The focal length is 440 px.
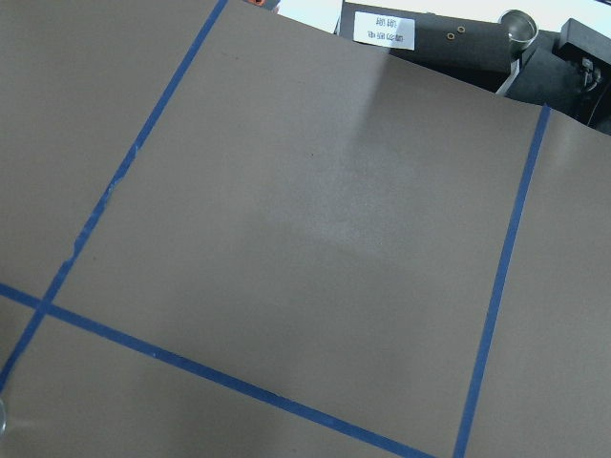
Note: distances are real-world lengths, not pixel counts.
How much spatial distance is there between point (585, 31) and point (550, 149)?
10.67 inches

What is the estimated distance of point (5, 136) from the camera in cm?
45.4

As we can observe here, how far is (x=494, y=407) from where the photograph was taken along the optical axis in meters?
0.413

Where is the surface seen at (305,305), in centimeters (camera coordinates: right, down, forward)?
(-0.1, 7.6, 42.7)

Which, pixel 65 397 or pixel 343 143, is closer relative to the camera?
pixel 65 397

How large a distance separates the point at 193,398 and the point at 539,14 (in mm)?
729

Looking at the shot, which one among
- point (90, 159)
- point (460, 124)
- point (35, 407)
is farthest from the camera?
point (460, 124)

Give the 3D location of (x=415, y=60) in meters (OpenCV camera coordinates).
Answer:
(0.141, -0.216, 0.570)

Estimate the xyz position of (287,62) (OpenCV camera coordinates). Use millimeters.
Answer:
(-22, -190, 508)

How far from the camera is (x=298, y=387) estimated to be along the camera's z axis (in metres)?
0.404

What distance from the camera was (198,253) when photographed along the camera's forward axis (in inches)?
17.09

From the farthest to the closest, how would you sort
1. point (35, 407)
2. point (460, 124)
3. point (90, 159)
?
point (460, 124) > point (90, 159) > point (35, 407)

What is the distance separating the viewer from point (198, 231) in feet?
1.446

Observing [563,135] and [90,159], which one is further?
[563,135]

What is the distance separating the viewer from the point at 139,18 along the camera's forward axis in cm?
51.0

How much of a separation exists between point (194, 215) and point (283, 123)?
0.458ft

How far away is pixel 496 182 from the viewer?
0.483 m

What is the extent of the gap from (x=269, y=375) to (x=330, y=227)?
0.155m

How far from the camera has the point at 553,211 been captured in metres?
0.478

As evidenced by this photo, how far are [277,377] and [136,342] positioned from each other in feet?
0.438

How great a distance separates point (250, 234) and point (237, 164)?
0.078m

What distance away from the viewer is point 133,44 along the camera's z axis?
499 mm

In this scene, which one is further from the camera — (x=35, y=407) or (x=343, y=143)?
(x=343, y=143)
